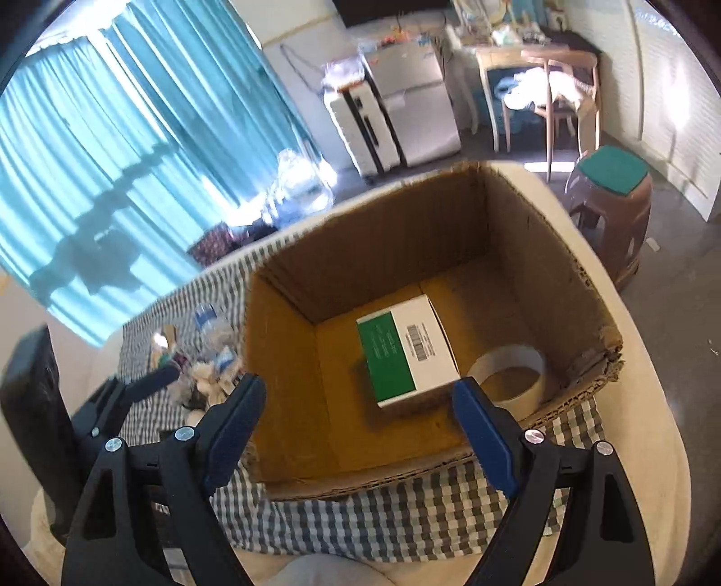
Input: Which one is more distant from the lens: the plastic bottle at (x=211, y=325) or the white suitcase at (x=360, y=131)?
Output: In this photo, of the plastic bottle at (x=211, y=325) and the white suitcase at (x=360, y=131), the more distant one is the white suitcase.
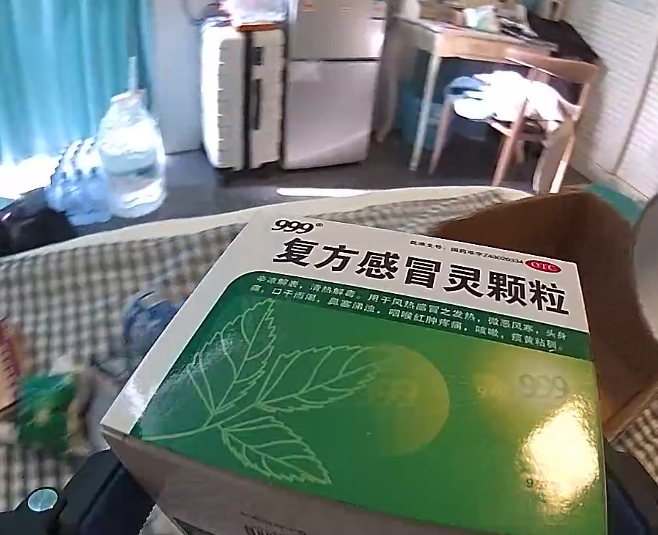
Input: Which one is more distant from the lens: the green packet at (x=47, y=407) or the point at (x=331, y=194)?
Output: In this photo, of the green packet at (x=47, y=407) and the point at (x=331, y=194), the more distant one is the point at (x=331, y=194).
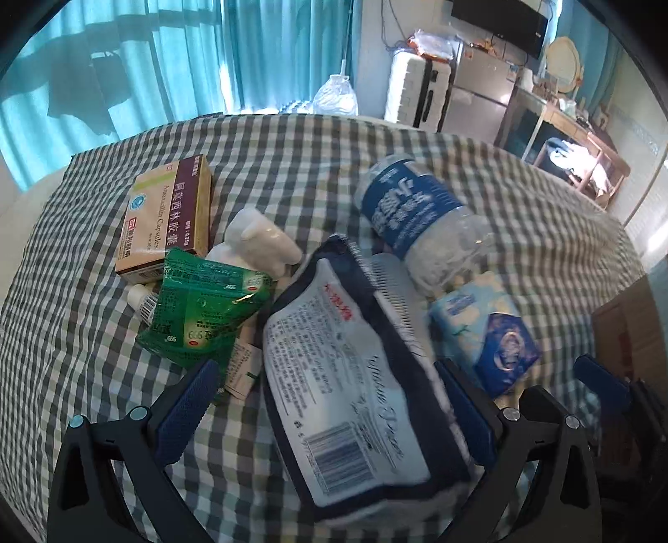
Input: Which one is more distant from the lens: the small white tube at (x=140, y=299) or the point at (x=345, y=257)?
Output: In this photo, of the small white tube at (x=140, y=299) and the point at (x=345, y=257), the more distant one is the small white tube at (x=140, y=299).
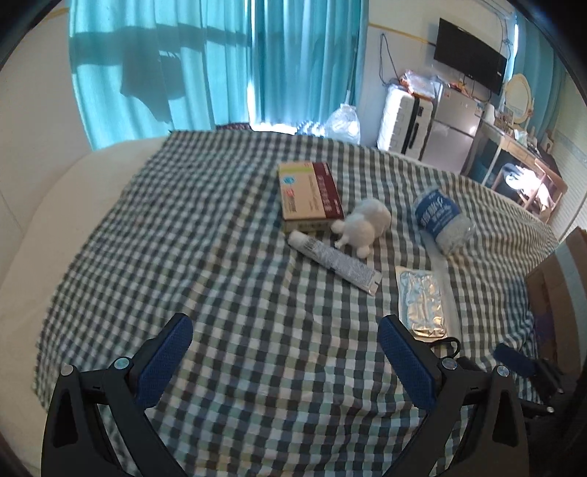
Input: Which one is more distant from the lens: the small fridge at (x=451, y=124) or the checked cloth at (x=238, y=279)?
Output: In this photo, of the small fridge at (x=451, y=124) and the checked cloth at (x=238, y=279), the more distant one is the small fridge.
